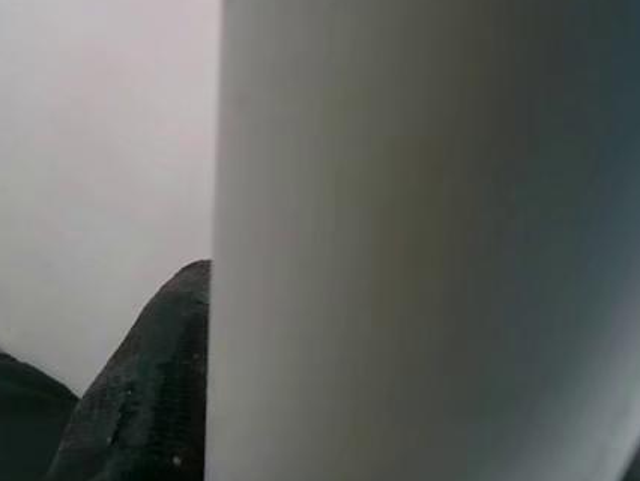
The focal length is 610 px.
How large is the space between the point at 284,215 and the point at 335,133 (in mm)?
12

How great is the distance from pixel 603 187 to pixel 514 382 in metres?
0.02

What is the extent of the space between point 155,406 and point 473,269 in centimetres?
3.7

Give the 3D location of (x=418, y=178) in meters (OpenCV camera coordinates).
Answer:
(0.011, -0.007, 0.068)

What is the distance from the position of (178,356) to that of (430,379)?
29 millimetres

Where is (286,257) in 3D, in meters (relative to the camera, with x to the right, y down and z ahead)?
(-0.004, 0.002, 0.076)

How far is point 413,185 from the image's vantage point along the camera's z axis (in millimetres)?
68

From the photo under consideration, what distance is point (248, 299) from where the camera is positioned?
80 mm

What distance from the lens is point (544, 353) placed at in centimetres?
6.9

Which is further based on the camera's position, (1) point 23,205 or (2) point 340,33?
(1) point 23,205

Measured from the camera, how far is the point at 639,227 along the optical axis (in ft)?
0.24

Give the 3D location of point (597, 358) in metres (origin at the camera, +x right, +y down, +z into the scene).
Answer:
(0.034, 0.014, 0.077)

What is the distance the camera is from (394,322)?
0.07m

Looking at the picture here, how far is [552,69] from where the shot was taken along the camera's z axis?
67 millimetres

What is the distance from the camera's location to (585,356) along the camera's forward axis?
0.07m

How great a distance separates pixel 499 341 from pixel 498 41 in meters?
0.03

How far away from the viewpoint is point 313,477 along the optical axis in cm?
7.0

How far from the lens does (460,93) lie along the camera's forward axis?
67mm

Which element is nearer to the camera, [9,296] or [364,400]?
[364,400]

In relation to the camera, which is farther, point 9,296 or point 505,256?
point 9,296

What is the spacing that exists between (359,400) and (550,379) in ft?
0.07
